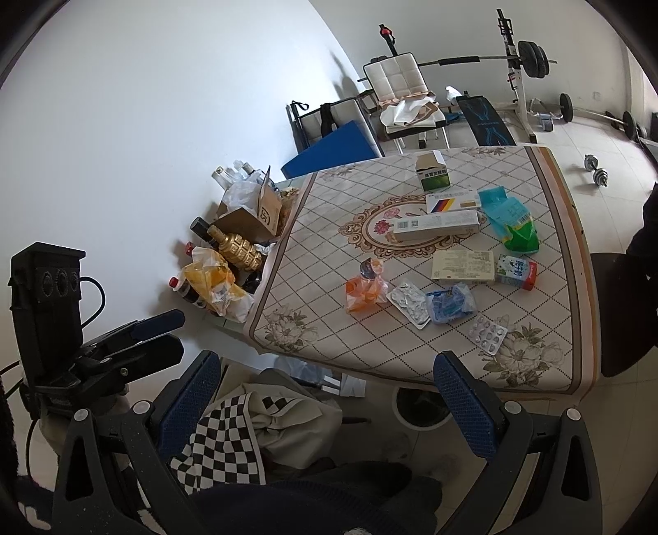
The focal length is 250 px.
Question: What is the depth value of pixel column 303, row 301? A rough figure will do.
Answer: Around 66 centimetres

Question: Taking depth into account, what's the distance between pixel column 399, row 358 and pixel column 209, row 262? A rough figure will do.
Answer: Around 48 centimetres

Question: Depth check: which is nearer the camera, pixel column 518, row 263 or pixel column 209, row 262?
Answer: Pixel column 518, row 263

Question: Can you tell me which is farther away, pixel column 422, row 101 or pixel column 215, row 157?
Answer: Pixel column 422, row 101

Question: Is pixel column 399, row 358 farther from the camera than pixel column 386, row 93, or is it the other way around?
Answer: Pixel column 386, row 93

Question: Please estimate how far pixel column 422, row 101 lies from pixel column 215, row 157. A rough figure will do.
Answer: Around 138 centimetres

